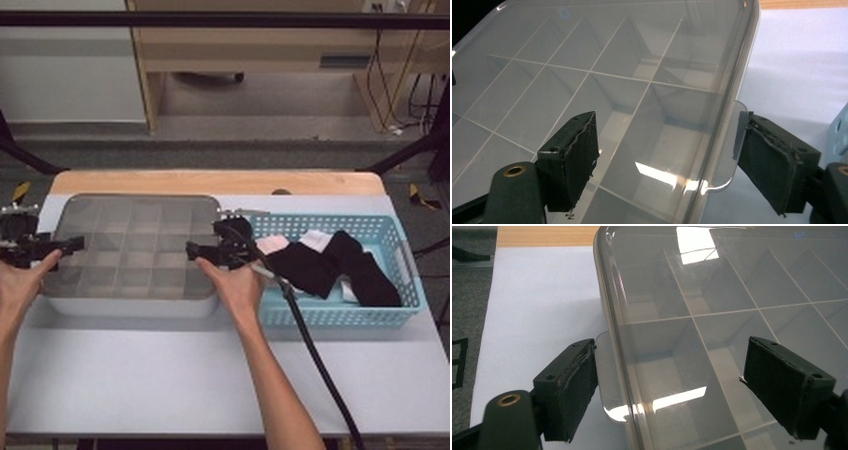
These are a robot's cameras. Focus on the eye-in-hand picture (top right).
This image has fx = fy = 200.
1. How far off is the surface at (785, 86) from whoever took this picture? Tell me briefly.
Approximately 17.7cm.
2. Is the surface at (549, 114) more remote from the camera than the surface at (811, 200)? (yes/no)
Yes
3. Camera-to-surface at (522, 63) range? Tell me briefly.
Around 22.7cm.
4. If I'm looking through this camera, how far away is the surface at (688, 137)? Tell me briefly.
Approximately 17.5cm.
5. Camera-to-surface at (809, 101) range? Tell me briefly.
It's about 16.5cm away.
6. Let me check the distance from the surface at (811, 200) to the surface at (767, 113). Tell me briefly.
Estimated: 11.9cm.
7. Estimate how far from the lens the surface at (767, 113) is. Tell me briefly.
Its depth is about 17.0cm.
